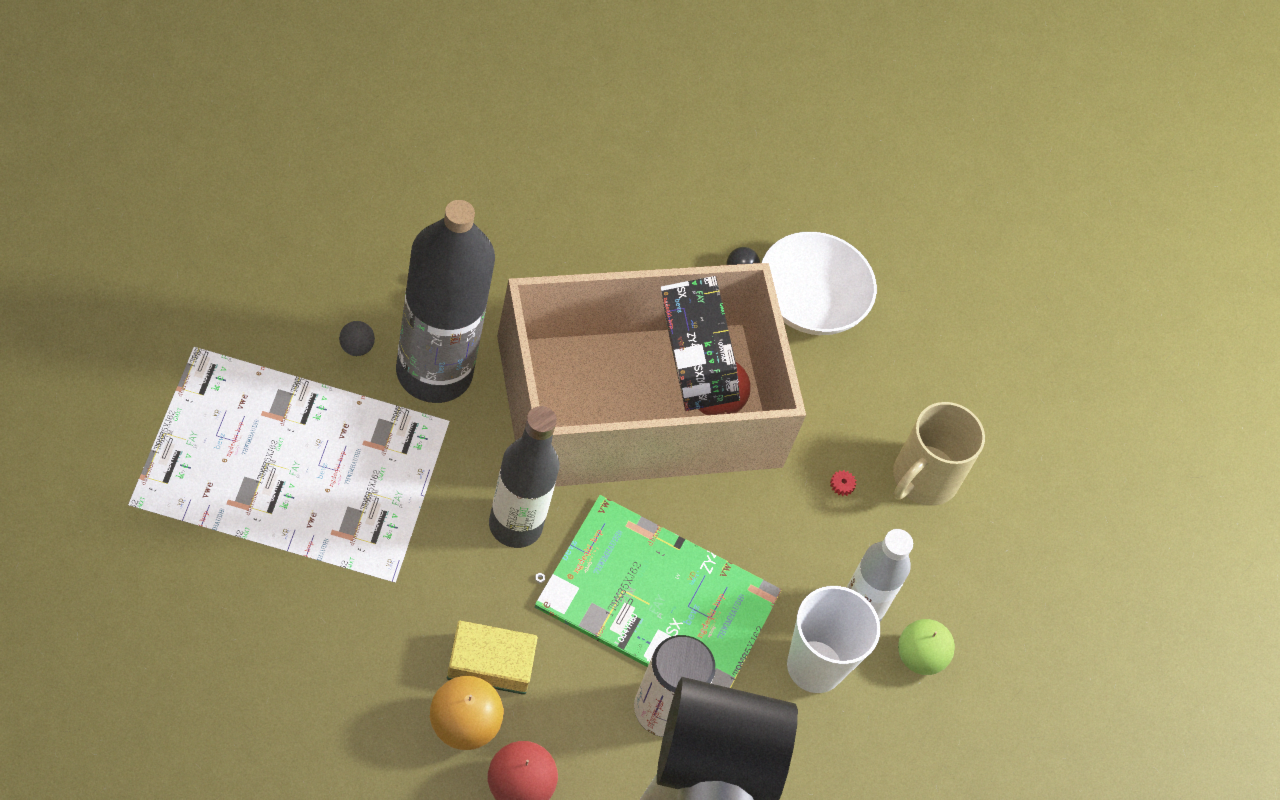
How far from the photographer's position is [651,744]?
2363 millimetres

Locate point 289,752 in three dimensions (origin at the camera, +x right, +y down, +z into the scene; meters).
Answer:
(-0.357, 0.359, 2.295)

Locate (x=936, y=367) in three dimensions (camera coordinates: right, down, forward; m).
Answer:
(0.351, -0.038, 2.664)

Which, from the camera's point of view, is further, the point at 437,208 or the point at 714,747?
the point at 437,208

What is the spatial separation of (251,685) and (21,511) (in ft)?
1.030

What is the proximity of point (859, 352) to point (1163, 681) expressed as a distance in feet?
1.687

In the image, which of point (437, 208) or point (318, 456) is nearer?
point (318, 456)

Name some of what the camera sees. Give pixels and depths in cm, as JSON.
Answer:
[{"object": "bottle", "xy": [526, 482], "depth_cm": 233.2}]

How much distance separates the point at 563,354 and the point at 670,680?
1.561 feet

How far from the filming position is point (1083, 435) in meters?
2.649

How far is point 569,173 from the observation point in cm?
272.1

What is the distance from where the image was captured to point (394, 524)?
8.021 feet

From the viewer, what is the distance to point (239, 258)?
258.5 cm

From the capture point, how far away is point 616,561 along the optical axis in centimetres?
245.5

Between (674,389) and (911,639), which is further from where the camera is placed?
(674,389)

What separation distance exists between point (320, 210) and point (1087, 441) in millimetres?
939

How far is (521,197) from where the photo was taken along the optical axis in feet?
8.832

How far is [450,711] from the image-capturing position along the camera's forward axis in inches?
89.65
